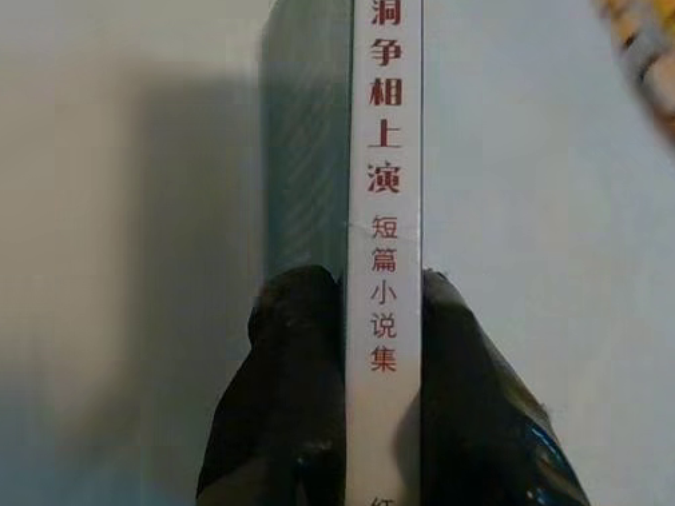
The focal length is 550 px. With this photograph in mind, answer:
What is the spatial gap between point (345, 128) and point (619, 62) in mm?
500

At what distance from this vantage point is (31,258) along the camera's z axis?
0.601 ft

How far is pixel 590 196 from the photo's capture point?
0.393 meters

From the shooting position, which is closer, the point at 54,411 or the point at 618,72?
the point at 54,411

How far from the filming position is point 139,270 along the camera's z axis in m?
0.203

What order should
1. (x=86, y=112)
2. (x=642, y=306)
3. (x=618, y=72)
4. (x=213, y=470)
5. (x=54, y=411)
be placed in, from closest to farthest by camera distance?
(x=213, y=470) → (x=54, y=411) → (x=86, y=112) → (x=642, y=306) → (x=618, y=72)

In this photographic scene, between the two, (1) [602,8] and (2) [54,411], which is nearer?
(2) [54,411]

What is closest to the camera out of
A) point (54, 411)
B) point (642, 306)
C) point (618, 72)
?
point (54, 411)

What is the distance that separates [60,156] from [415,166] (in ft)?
0.563

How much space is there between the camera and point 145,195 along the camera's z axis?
8.39 inches

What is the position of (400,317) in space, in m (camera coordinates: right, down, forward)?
(0.008, 0.008, 0.068)

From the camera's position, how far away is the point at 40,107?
0.203 metres

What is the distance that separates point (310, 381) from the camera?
0.064 metres

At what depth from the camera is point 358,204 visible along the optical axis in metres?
0.072

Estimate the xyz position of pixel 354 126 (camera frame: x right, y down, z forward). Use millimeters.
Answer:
(2, -17, 74)

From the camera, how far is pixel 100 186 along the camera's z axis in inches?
8.08

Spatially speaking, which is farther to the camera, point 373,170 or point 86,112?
point 86,112

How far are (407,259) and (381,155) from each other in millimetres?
15

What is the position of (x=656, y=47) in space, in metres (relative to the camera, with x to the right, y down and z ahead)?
(0.286, -0.185, 0.502)

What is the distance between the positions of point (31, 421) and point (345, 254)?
0.147 meters

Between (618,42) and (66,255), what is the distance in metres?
0.498

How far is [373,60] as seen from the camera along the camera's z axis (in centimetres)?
7.7

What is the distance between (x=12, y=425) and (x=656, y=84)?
530 mm
